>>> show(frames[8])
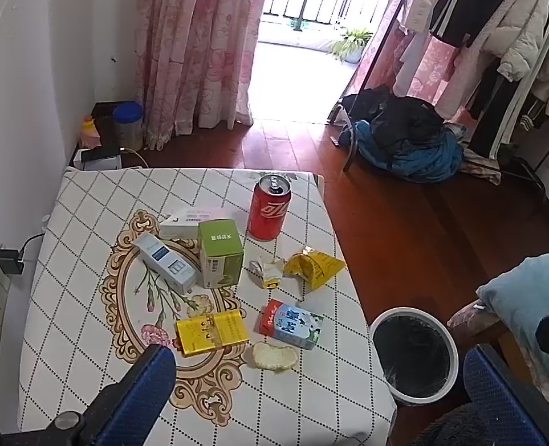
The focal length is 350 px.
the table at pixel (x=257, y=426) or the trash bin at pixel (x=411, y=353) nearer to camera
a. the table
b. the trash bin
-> a.
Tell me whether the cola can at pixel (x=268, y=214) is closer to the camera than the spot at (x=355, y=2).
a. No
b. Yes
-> b.
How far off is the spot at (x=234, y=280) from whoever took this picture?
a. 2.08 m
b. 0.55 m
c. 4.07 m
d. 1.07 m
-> b.
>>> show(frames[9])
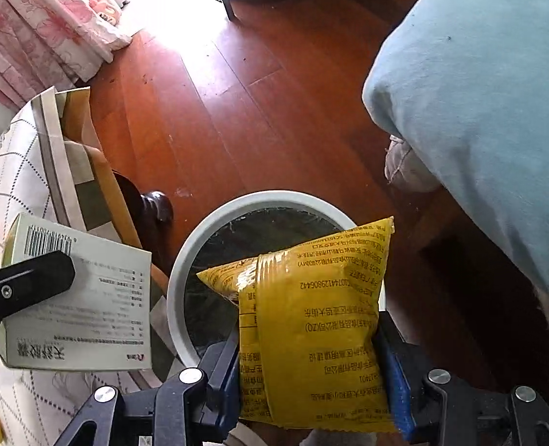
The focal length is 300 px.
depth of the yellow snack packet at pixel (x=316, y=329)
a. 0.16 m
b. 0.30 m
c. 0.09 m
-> c.
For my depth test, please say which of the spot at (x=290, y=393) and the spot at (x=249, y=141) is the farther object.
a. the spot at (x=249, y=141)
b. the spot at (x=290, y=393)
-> a.
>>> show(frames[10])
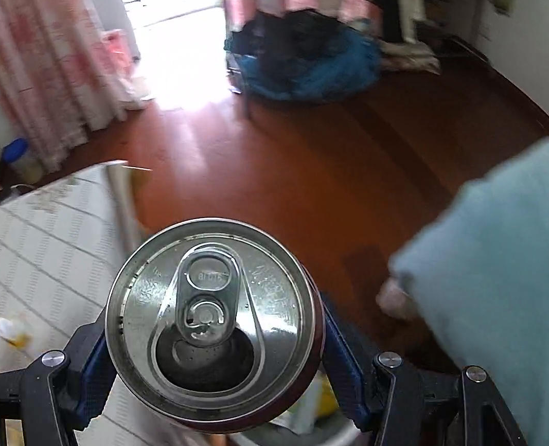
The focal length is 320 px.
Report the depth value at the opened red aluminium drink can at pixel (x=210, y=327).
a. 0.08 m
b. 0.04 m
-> a.
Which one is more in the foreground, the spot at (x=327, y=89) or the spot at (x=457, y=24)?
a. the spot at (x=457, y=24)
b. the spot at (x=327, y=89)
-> b.
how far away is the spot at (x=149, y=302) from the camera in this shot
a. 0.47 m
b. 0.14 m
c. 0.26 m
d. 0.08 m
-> d.
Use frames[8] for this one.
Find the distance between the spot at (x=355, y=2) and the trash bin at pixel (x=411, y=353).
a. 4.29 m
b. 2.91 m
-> b.
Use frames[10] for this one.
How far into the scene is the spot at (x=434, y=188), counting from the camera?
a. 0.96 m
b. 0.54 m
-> a.
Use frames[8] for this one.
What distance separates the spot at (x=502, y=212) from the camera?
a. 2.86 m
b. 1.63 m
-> b.
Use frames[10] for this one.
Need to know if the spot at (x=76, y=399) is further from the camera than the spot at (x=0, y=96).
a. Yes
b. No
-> b.
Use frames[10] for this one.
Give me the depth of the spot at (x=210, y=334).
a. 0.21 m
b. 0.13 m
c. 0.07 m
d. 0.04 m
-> c.
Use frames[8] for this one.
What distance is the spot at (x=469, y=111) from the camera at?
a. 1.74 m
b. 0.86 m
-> a.
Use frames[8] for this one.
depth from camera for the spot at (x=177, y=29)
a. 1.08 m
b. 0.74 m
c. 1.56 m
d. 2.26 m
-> a.
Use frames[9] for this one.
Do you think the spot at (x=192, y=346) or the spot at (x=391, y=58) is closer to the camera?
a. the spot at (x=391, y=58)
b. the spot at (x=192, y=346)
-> a.
